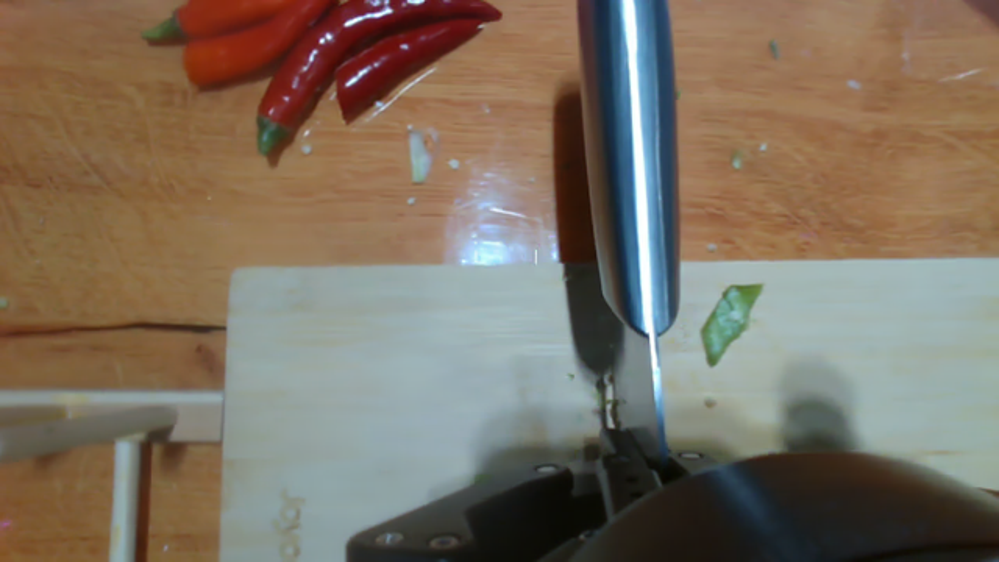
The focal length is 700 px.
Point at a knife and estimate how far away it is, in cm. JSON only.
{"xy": [626, 38], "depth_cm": 16.6}
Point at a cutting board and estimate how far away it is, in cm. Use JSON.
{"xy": [414, 372], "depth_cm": 27.1}
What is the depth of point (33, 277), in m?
0.295
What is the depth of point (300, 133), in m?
0.302
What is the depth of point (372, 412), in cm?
26.9
